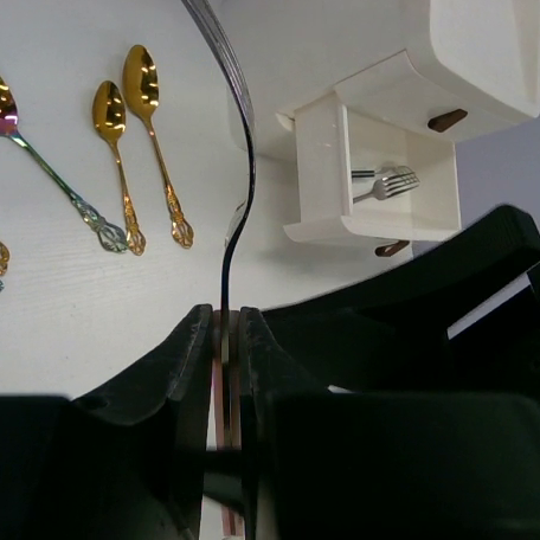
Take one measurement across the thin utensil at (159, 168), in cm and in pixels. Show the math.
True span ≈ 19.2 cm
Opposite edges: (132, 47), (176, 241)
Apparent span = sqrt((176 - 132)^2 + (241 - 47)^2) = 199 px
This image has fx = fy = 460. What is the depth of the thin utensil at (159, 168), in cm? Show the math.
Depth = focal length * true span / apparent span = 460 * 19.2 / 199 = 44.4 cm
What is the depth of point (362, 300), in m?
0.158
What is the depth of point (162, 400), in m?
0.074
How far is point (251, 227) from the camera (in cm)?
55.2
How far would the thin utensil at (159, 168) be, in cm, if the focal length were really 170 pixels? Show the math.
Depth = focal length * true span / apparent span = 170 * 19.2 / 199 = 16.4 cm
